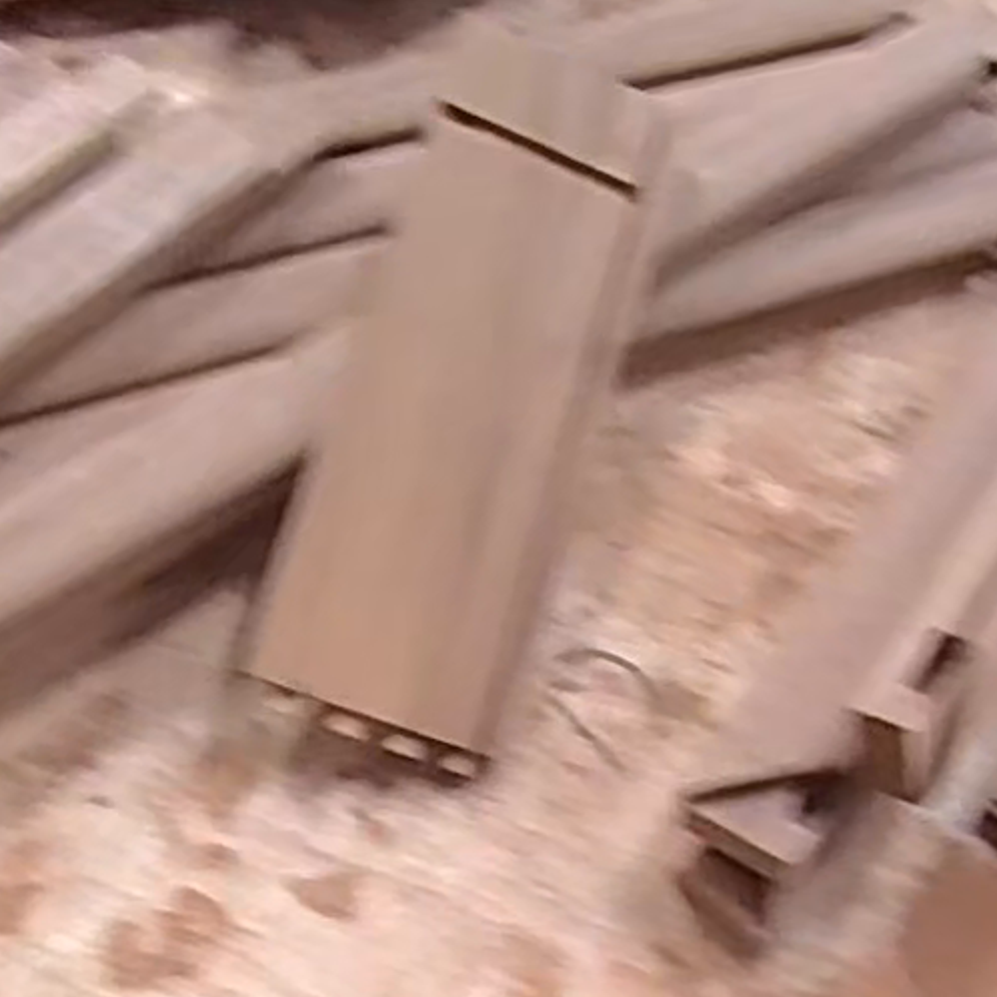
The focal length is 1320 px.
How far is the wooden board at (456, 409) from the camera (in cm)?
56.2
